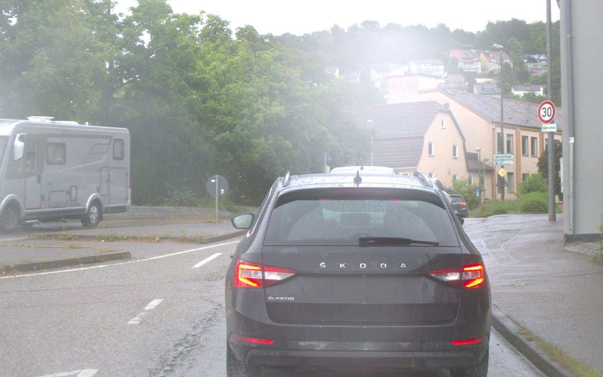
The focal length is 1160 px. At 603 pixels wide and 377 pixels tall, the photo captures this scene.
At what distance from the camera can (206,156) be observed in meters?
45.2

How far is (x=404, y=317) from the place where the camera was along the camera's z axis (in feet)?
21.9

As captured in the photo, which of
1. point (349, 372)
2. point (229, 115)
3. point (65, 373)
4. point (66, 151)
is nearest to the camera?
point (349, 372)

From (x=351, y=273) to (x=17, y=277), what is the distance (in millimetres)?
9326

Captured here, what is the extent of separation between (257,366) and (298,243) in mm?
759

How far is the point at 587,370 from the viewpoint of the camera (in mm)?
8073

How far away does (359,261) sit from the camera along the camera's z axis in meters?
6.69

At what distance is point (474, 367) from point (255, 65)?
166ft

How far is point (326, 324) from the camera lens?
271 inches

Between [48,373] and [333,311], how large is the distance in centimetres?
283

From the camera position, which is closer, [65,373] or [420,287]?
[420,287]

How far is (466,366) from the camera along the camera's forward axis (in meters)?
6.81

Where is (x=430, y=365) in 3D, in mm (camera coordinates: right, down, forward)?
(743, 1020, 6729)

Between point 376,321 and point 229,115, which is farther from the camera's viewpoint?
point 229,115

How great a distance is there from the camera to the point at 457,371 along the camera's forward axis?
22.0 ft

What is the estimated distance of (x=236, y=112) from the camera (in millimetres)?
48391

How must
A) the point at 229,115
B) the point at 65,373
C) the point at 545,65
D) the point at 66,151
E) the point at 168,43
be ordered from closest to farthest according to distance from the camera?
the point at 65,373 < the point at 66,151 < the point at 545,65 < the point at 168,43 < the point at 229,115

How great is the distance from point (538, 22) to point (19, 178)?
524 inches

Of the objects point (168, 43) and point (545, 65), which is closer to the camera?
point (545, 65)

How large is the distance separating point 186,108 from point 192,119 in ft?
6.34

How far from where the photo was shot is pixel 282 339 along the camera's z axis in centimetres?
675

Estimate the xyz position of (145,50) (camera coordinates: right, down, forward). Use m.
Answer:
(-5.63, -4.95, 42.12)

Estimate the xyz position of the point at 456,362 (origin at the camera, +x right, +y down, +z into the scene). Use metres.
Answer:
(0.91, 1.01, 6.82)
